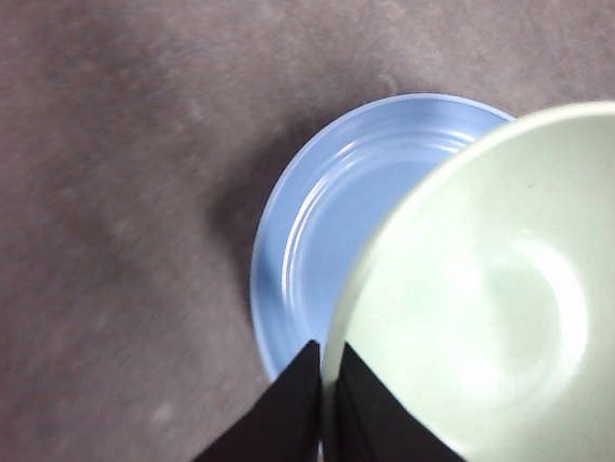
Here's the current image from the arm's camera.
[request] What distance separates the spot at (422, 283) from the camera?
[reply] 0.148 metres
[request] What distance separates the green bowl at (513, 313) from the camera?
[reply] 0.156 metres
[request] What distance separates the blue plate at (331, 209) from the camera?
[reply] 0.261 metres
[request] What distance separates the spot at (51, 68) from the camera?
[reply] 0.252 metres
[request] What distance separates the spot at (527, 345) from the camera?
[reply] 0.156 metres
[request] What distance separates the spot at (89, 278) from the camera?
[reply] 0.239 metres
